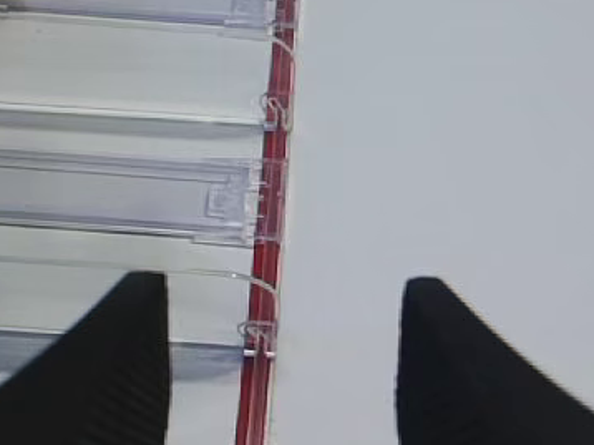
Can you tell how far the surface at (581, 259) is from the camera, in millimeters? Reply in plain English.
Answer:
The depth of the surface at (581, 259) is 334 mm.
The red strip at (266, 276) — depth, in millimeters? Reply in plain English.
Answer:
The camera is separated from the red strip at (266, 276) by 321 mm.
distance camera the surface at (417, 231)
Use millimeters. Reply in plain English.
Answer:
The distance from the camera to the surface at (417, 231) comes out to 337 mm.
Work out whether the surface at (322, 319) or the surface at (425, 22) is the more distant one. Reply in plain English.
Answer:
From the camera's viewpoint, the farther of the surface at (322, 319) and the surface at (425, 22) is the surface at (425, 22).
